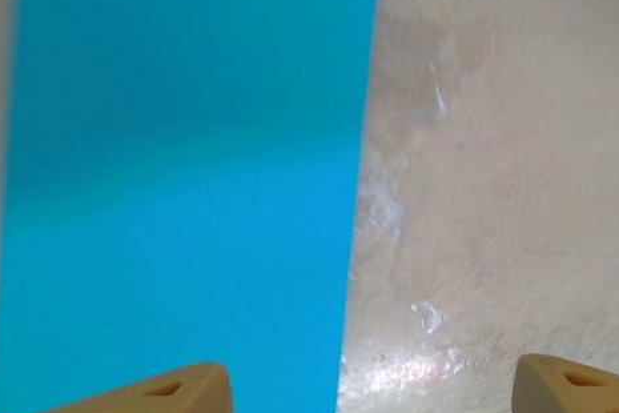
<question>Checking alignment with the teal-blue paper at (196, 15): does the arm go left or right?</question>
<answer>Left</answer>
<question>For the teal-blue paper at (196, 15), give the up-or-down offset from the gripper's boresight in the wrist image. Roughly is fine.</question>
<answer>Up: 0.05 meters</answer>
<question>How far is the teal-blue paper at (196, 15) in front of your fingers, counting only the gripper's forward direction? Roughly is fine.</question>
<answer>0.09 meters</answer>
